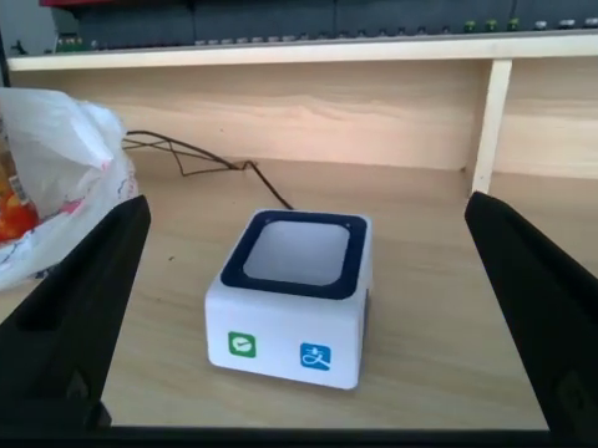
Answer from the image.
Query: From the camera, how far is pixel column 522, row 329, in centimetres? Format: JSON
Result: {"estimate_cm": 9.6}
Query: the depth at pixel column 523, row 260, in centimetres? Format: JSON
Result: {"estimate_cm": 9.7}
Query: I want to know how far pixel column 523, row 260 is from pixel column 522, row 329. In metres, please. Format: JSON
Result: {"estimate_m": 0.016}
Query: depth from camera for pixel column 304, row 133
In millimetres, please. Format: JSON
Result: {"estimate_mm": 627}
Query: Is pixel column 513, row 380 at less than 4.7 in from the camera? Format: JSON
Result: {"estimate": false}
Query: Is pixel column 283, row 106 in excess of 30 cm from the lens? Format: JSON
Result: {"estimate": true}
